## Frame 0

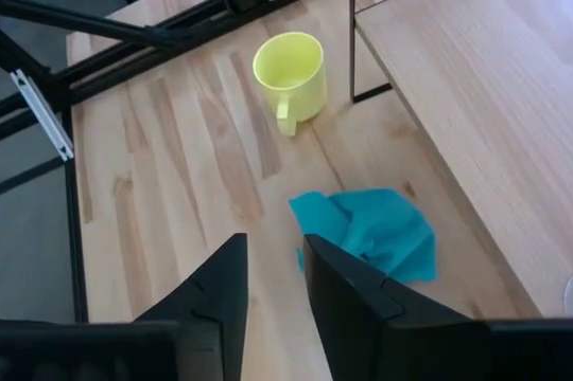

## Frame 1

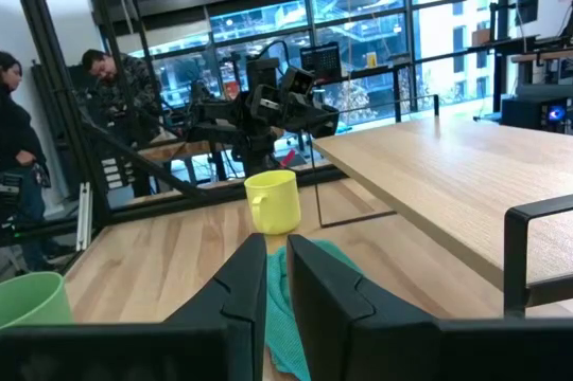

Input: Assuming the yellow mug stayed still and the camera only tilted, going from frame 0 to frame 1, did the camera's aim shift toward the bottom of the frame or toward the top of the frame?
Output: Toward the top of the frame
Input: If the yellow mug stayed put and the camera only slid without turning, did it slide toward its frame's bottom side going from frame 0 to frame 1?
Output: No
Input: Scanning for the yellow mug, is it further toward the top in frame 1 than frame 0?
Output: No
